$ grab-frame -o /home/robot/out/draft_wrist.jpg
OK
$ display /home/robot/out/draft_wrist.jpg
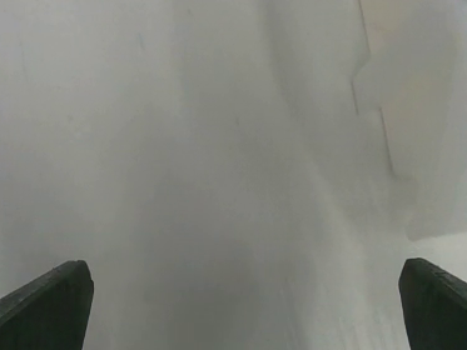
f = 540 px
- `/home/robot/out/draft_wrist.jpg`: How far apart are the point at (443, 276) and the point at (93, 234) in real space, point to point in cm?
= 11.5
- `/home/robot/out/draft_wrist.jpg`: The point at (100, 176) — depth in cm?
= 19.0
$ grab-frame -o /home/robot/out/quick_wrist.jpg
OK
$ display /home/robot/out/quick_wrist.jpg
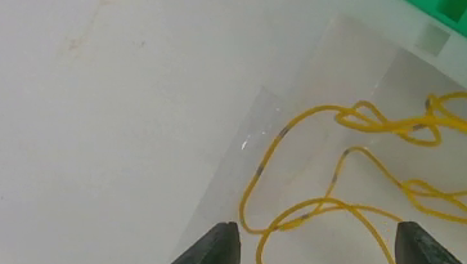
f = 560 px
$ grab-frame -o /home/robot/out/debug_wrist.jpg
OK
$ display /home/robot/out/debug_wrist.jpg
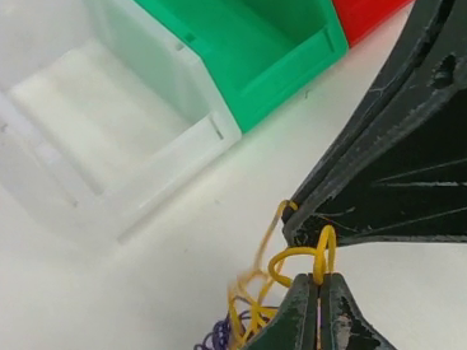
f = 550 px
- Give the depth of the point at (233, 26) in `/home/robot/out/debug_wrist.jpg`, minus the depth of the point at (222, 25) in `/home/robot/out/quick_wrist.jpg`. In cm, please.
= 24.7
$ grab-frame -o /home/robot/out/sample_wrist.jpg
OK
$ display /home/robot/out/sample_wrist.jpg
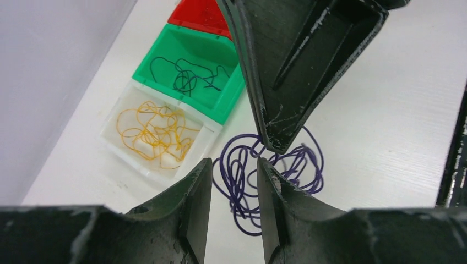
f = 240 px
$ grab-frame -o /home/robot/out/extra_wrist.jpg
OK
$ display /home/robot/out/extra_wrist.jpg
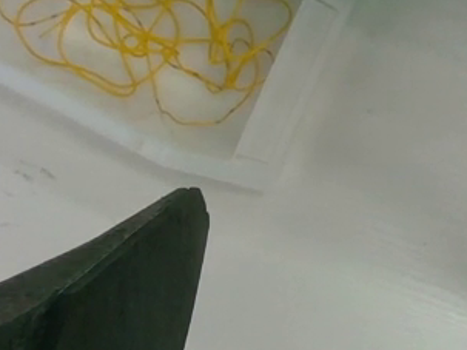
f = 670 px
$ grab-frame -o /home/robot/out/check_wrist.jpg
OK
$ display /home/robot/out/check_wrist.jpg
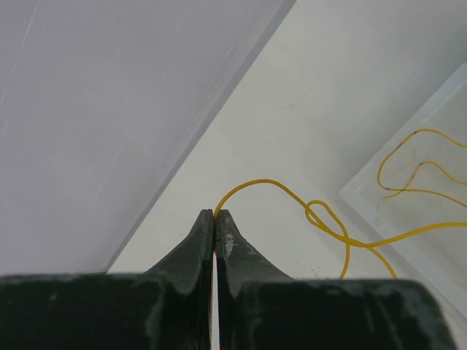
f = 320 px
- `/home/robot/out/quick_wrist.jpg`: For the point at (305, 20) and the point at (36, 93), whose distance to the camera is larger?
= point at (36, 93)
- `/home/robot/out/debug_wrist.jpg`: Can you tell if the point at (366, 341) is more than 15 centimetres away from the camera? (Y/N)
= N
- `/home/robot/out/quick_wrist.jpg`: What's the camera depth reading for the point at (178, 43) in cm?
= 26.7
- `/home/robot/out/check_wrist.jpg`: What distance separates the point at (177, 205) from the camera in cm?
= 47.0
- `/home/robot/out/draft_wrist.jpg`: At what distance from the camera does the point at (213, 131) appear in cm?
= 19.8
